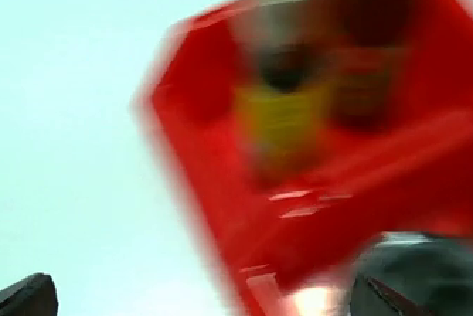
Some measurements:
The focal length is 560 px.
How far laterally do the gripper fingers have to travel to be aligned with the red plastic bin @ column 452, row 114? -> 11.6 centimetres to the right to line up with the red plastic bin @ column 452, row 114.
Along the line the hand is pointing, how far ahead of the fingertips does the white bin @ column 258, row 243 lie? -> There isn't a white bin in this view.
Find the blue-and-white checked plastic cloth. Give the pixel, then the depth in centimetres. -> I can't find the blue-and-white checked plastic cloth in this picture.
